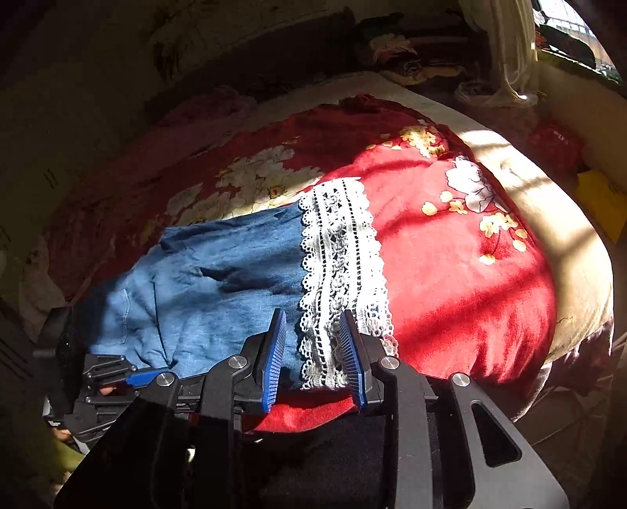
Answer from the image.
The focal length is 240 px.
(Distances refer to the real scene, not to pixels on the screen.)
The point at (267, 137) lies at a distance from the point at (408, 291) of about 586 mm.
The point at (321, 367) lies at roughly 155 mm from the camera.
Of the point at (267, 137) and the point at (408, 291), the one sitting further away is the point at (267, 137).
